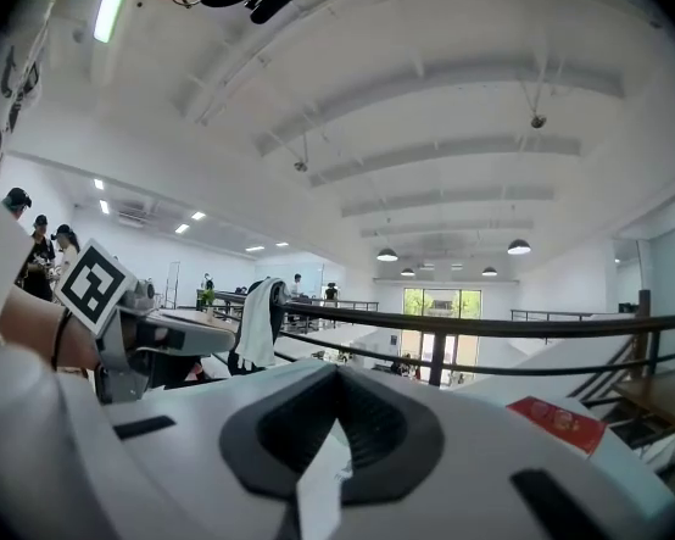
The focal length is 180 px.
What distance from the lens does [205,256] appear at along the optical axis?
18.343ft

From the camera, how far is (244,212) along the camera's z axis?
3096 mm

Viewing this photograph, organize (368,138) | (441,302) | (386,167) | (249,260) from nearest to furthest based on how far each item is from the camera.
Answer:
1. (368,138)
2. (386,167)
3. (441,302)
4. (249,260)

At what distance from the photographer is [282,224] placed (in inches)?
148.40

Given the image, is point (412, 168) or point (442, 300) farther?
point (442, 300)

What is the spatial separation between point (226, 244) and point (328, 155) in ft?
14.90

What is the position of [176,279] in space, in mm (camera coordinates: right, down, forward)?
(-5116, 263, 4808)

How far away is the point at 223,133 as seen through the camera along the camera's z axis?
2.46m

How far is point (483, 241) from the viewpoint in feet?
17.09

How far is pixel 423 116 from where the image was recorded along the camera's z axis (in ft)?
7.51

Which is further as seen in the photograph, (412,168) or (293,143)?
(412,168)

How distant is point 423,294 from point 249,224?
558.2 centimetres

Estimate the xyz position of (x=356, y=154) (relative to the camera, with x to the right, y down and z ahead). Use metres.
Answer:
(0.359, -2.332, 3.362)

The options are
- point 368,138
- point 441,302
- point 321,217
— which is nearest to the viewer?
point 368,138

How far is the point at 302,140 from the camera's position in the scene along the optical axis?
294.6cm

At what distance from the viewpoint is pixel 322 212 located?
478.5cm

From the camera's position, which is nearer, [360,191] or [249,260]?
[360,191]

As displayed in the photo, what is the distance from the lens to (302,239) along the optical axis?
13.830 ft

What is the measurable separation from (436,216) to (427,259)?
1762 mm

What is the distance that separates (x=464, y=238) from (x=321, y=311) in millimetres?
6204

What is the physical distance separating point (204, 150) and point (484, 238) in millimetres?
7559

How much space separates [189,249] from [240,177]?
3969 mm

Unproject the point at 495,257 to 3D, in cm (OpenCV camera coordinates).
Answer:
(548.6, -47.5, 518.6)
